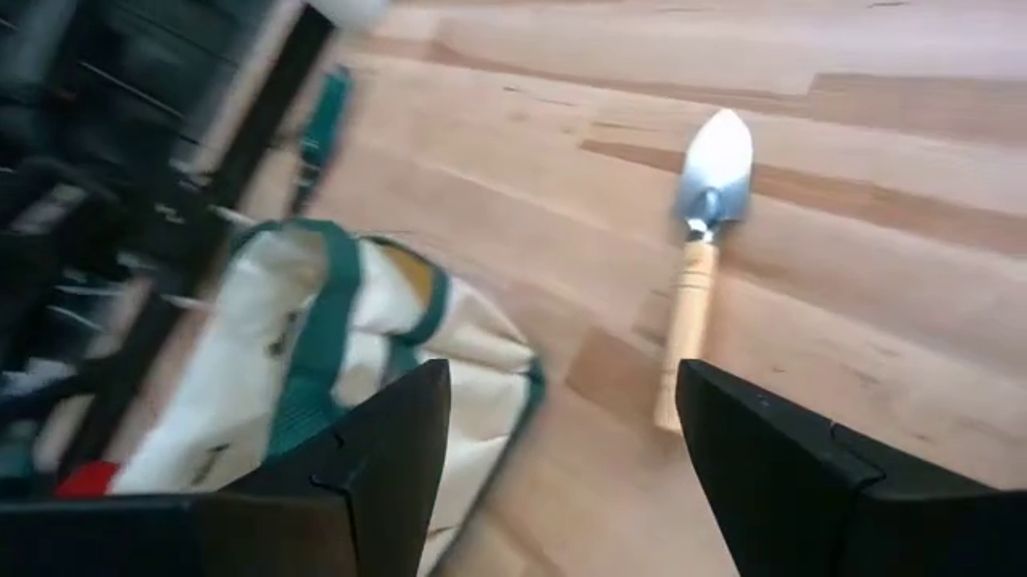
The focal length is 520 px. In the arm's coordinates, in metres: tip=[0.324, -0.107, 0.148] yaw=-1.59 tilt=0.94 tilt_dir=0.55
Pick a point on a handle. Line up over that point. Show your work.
Handle: pixel (694, 287)
Spot straight below the gripper: (761, 442)
Offset right in the image ≈ -0.018 m
Offset up in the image ≈ 0.075 m
Image right, in the arm's axes = (cos(yaw), sin(yaw)) = (cos(-1.59), sin(-1.59)) = (-0.019, -1.000)
Image up, in the arm's axes = (-sin(yaw), cos(yaw)) = (1.000, -0.019)
Move = offset right * image right + offset up * image up = -0.018 * (-0.019, -1.000) + 0.075 * (1.000, -0.019) = (0.075, 0.017) m
New position = tip + move = (0.324, -0.107) + (0.075, 0.017) = (0.399, -0.090) m
Length of the move = sqrt(0.075^2 + 0.017^2) = 0.077 m
Lined up to begin with (within 0.02 m)? 0.077 >= 0.02, so no
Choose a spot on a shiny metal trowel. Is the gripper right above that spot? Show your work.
Shiny metal trowel: pixel (711, 201)
Spot straight below the gripper: (761, 442)
Offset right in the image ≈ -0.004 m
Offset up in the image ≈ 0.120 m
Image right, in the arm's axes = (cos(yaw), sin(yaw)) = (cos(-1.59), sin(-1.59)) = (-0.019, -1.000)
Image up, in the arm's axes = (-sin(yaw), cos(yaw)) = (1.000, -0.019)
Move = offset right * image right + offset up * image up = -0.004 * (-0.019, -1.000) + 0.120 * (1.000, -0.019) = (0.120, 0.002) m
New position = tip + move = (0.324, -0.107) + (0.120, 0.002) = (0.444, -0.105) m
Length of the move = sqrt(0.120^2 + 0.002^2) = 0.120 m
Lined up (within 0.02 m)? 0.120 >= 0.02, so no
